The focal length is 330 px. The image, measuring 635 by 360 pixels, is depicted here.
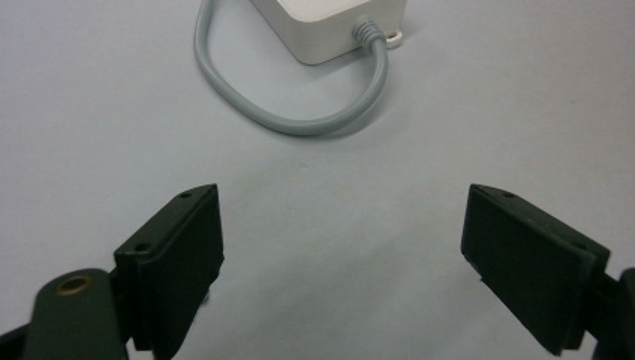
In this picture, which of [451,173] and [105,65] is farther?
[105,65]

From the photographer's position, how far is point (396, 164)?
0.150 meters

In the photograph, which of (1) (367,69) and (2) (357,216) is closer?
(2) (357,216)

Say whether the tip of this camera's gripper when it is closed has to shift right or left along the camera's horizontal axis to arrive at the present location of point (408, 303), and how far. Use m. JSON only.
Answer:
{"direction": "right", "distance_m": 0.024}

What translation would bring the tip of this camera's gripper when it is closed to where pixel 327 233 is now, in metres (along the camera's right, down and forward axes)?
(-0.006, 0.016, 0.023)

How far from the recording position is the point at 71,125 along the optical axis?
0.174 meters

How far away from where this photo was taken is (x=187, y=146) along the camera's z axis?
0.162m

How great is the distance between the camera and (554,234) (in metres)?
0.067

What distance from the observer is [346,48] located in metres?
0.180

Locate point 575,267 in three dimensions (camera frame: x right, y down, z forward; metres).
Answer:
(0.050, 0.017, 0.061)

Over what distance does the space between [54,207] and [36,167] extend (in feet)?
0.098

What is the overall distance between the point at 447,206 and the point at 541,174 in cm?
4.6

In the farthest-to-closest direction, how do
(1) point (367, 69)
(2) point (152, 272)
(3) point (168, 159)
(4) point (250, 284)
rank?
(1) point (367, 69)
(3) point (168, 159)
(4) point (250, 284)
(2) point (152, 272)

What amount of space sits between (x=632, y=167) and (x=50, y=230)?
0.260 meters

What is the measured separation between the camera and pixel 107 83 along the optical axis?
189mm

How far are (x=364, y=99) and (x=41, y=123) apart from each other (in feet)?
0.576

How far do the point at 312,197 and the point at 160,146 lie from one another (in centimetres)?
8.3

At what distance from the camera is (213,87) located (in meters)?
0.178

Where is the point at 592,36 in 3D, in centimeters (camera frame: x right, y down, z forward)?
(15.7, -8.1, 18.3)

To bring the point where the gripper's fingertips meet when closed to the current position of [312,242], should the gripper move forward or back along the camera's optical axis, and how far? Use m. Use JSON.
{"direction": "forward", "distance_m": 0.022}

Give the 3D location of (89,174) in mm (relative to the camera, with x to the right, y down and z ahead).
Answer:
(-111, -2, 157)

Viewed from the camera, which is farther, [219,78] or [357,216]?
[219,78]

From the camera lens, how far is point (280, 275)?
0.128 m

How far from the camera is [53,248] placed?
13.9 cm

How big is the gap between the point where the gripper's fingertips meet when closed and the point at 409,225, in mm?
38

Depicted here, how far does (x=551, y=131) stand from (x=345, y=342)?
13.6 cm

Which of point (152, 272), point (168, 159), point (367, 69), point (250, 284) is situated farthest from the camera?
point (367, 69)
